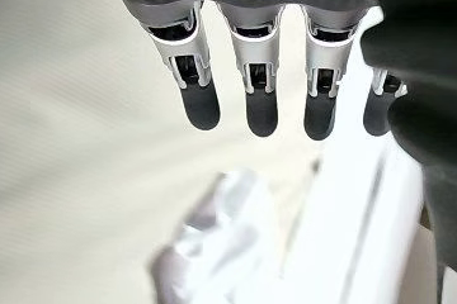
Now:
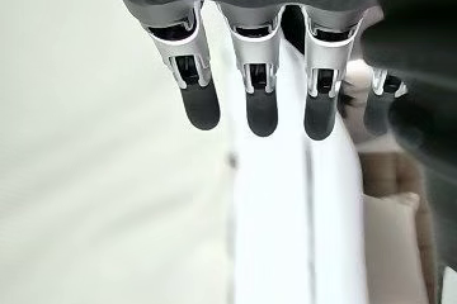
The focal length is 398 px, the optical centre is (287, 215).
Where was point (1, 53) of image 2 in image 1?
hidden
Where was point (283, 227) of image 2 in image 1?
[337, 234]
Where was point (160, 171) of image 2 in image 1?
[257, 162]
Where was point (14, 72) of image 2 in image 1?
hidden
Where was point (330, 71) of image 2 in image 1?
on the gripper
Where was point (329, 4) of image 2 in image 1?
on the gripper
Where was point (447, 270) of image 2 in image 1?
on the gripper
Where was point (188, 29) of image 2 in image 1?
on the gripper
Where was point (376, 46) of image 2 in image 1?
on the gripper
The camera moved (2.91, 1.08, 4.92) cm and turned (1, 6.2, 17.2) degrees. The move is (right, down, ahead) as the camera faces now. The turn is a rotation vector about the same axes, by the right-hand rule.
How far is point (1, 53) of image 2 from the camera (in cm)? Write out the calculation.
Match in image 1: hidden, so can't triangulate
Estimated depth: about 28.2 cm
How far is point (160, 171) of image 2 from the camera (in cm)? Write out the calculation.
Match in image 1: (257, 162)
Lens distortion: small
Without the rotation = (257, 162) rotated by (-1, -6.2, -17.2) degrees = (200, 186)
Disparity in x = 200 - 160 = 40 px
Pixels from centre = 200 - 287 = -87 px
Depth = (focal length * move right - pixels from centre * move ahead) / disparity = (398 * 2.91 - (-87) * 4.92) / 40 = (1158.18 - (-428.04)) / 40 = 1586.22 / 40 = 39.7 cm
